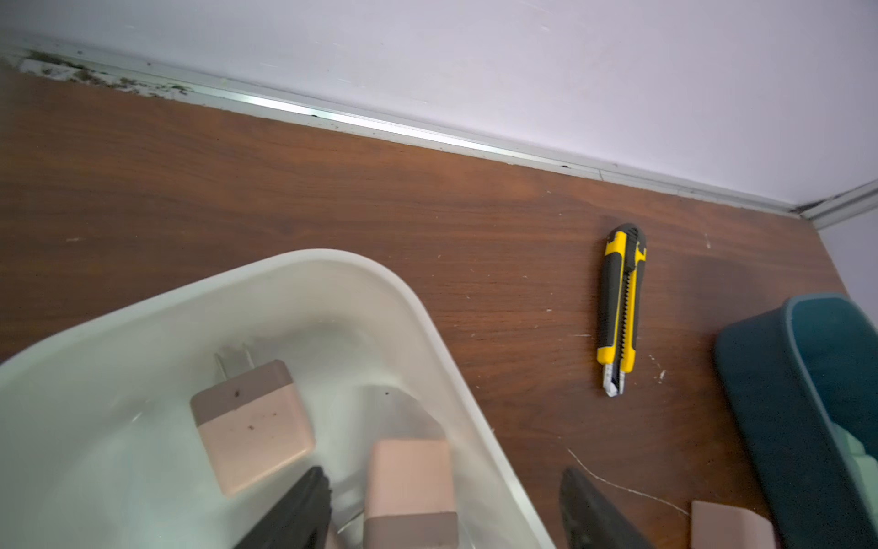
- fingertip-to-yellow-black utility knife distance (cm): 23.7
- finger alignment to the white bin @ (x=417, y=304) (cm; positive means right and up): (-1.0, +2.0)
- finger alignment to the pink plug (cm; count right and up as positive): (-1.4, -5.9)
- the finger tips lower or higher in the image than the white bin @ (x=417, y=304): lower
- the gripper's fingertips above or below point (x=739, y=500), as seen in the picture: above
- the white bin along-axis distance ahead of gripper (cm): 6.6
